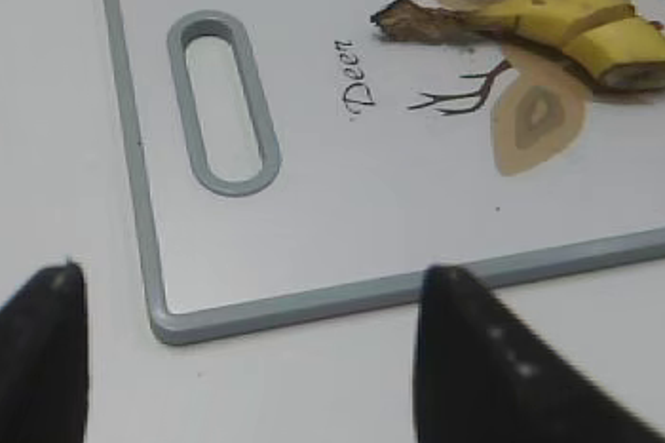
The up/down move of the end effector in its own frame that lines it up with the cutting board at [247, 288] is 13.1 cm down.
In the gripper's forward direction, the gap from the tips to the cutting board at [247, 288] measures 21.7 cm.
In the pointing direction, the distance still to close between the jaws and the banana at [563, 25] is 31.2 cm.
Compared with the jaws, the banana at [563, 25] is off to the right.
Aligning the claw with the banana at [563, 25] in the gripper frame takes 14.7 cm right and 5.1 cm down.
